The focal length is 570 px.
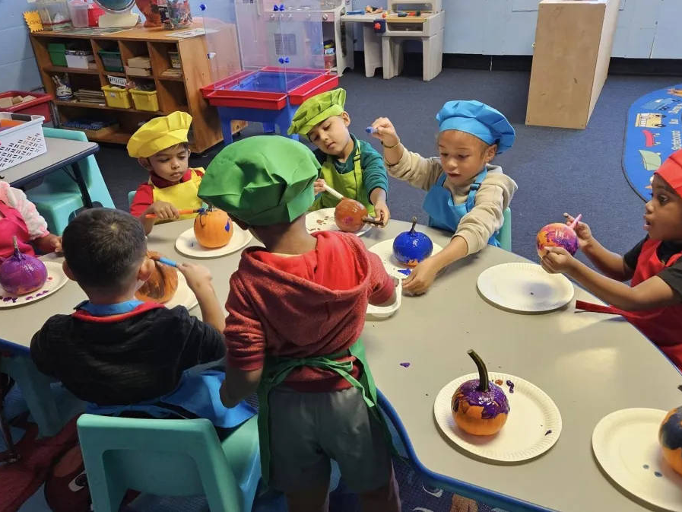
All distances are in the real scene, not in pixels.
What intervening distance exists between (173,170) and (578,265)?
58.0 inches

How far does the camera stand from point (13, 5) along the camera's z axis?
4.66 meters

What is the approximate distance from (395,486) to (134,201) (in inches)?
55.2

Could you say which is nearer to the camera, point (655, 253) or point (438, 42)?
point (655, 253)

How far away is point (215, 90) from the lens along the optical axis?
174 inches

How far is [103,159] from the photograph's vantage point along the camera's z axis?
4853 mm

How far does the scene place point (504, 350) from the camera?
4.29 feet

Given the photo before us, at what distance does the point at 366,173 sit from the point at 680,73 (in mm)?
5563

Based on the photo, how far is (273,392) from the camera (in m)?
1.21

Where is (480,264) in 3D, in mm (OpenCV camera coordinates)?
(406, 24, 1647)

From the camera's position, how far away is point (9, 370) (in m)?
1.93

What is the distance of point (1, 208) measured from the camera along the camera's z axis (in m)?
2.00

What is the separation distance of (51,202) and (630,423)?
2725mm

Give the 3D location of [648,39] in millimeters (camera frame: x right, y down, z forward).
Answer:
(3274, -2295, 5991)

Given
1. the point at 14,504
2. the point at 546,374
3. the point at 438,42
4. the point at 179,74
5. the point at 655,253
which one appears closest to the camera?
the point at 546,374

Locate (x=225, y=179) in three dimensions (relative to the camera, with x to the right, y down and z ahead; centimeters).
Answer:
(-20, -13, 101)

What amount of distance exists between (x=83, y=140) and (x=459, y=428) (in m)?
2.63

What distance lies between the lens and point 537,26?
4.63 meters

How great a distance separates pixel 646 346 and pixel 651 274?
348 mm

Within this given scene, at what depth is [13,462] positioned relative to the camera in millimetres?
2001

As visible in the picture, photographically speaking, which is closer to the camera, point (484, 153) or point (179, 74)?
point (484, 153)

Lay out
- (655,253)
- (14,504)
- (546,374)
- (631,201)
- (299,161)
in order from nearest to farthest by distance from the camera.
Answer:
(299,161) → (546,374) → (655,253) → (14,504) → (631,201)

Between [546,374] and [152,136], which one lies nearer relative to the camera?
[546,374]
